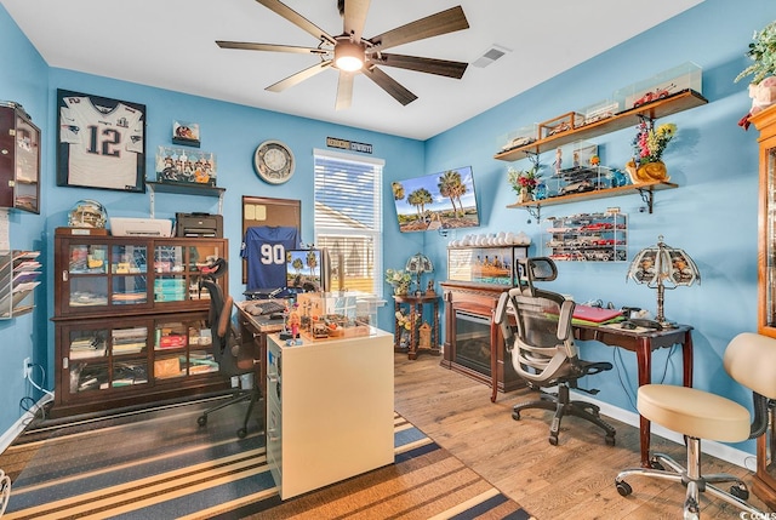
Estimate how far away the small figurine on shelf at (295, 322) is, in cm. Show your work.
Edges: (294, 308), (294, 339)
Real size ≈ 18.7 cm
Apparent size = 339 − 308 = 31 px
Focal length ≈ 350 px
Distance from the camera = focal length × real size / apparent size = 350 × 18.7 / 31 = 211.1 cm
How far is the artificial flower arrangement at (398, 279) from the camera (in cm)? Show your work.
Edges: (385, 280), (411, 280)
Real size ≈ 34.7 cm
Apparent size = 411 − 385 = 26 px
Distance from the camera = focal length × real size / apparent size = 350 × 34.7 / 26 = 467.1 cm
